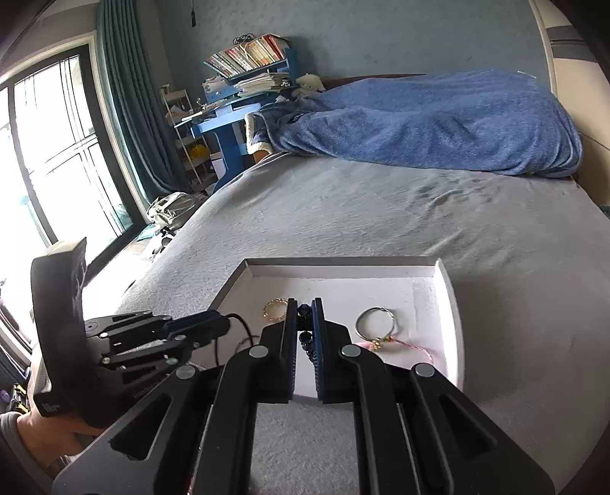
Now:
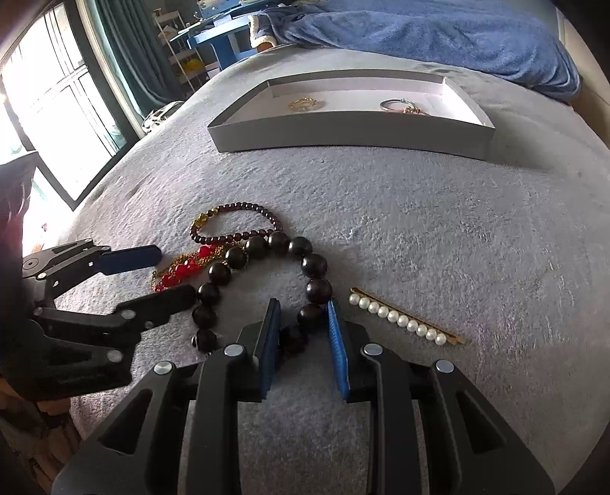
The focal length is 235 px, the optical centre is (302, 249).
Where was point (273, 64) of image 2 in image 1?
[263, 191]
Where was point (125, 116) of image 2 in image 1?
[132, 197]
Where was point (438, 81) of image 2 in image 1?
[429, 263]
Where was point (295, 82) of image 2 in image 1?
[273, 266]
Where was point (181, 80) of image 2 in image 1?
[186, 166]
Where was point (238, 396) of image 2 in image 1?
on the gripper
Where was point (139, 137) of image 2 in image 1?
[145, 221]
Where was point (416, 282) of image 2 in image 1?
out of view
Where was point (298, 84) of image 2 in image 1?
[276, 268]
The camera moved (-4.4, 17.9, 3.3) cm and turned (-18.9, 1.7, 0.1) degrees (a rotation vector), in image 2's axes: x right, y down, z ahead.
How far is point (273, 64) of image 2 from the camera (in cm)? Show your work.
Same point in image 1: (263, 191)
Lens distortion: too large to triangulate
Depth ≈ 54.9 cm
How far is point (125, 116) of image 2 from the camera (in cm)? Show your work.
Same point in image 1: (132, 197)
Lens distortion: too large to triangulate
Depth ≈ 131.8 cm
